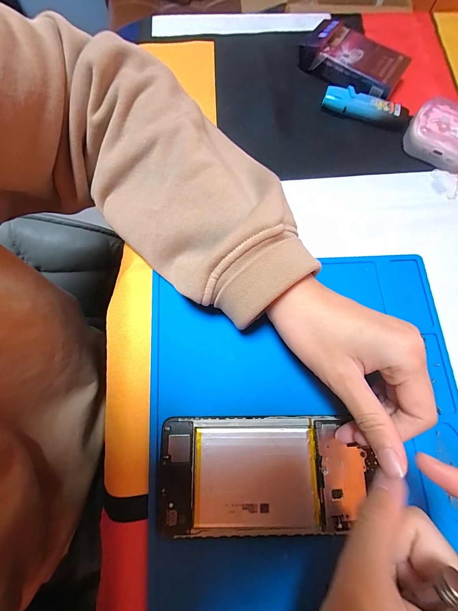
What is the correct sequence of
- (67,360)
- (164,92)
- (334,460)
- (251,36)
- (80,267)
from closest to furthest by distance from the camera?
(334,460)
(164,92)
(67,360)
(251,36)
(80,267)

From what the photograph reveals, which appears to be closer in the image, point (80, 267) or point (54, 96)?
point (54, 96)

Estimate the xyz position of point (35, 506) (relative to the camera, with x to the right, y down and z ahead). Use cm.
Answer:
(-19.9, 20.6, 28.0)

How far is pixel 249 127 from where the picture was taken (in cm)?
27.7

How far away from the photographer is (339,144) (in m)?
0.264

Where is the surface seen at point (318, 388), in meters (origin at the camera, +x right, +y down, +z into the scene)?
(0.067, 0.062, 0.204)

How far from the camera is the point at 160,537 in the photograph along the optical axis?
0.172 m

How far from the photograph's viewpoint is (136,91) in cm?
19.8

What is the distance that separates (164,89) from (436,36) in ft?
1.065

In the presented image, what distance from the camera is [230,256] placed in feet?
0.548

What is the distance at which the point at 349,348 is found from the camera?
156 millimetres

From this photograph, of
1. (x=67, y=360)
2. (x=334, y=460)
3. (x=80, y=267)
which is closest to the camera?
(x=334, y=460)

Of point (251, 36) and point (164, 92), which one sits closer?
point (164, 92)

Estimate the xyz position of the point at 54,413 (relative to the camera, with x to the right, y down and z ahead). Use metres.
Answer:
(-0.198, 0.122, 0.309)

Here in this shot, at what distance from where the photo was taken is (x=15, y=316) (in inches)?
8.31

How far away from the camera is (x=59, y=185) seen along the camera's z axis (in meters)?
0.240

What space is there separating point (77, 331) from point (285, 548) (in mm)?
273

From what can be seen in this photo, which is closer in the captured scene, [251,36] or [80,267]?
[251,36]

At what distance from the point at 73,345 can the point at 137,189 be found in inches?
7.15

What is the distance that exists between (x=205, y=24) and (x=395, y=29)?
213mm

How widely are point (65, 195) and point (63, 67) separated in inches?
3.83

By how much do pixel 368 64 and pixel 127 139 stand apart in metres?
0.256

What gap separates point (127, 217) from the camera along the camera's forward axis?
0.210 m
